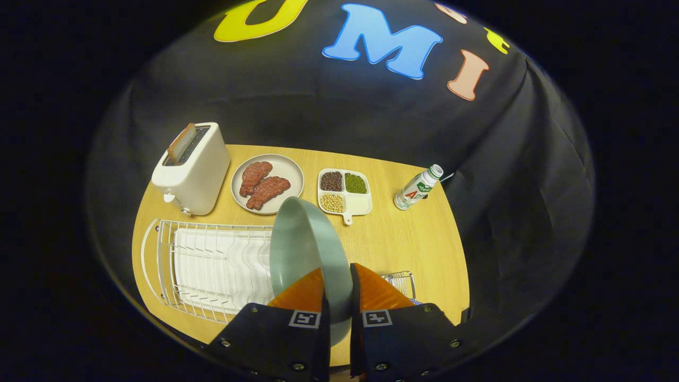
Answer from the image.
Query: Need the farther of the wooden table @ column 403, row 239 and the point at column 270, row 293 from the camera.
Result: wooden table @ column 403, row 239
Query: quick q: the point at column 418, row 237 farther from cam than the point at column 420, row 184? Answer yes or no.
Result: Yes
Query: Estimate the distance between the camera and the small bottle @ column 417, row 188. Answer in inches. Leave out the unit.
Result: 17.4
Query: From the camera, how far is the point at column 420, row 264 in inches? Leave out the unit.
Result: 17.3
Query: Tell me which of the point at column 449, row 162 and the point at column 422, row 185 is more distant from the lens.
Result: point at column 449, row 162
